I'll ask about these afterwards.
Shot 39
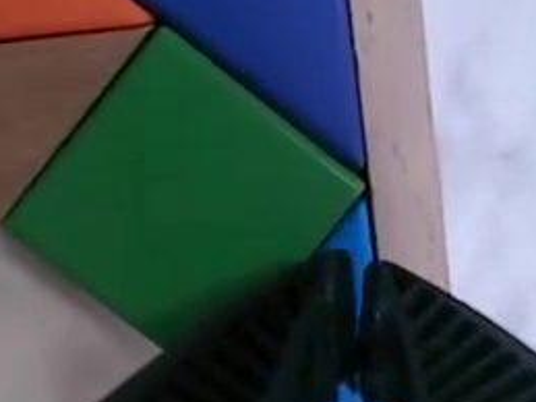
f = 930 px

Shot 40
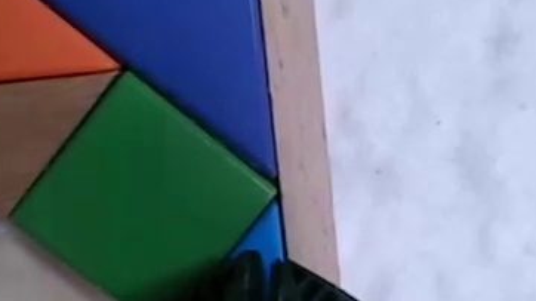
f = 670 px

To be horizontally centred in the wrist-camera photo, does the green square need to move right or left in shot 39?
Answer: right
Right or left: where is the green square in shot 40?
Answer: left
